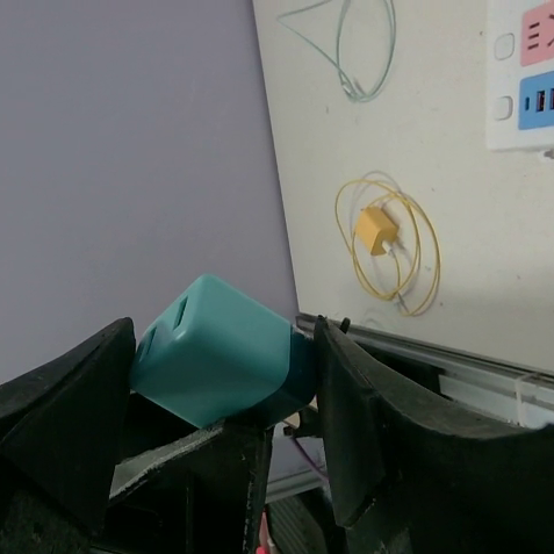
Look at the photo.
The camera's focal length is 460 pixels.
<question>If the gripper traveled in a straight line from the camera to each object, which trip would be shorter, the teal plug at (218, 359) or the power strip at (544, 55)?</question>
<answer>the teal plug</answer>
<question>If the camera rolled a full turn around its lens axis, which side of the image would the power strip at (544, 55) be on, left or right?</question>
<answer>right</answer>
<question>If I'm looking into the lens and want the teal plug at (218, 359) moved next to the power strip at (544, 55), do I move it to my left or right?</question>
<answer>left</answer>
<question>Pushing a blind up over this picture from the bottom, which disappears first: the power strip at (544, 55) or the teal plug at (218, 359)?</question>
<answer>the teal plug</answer>
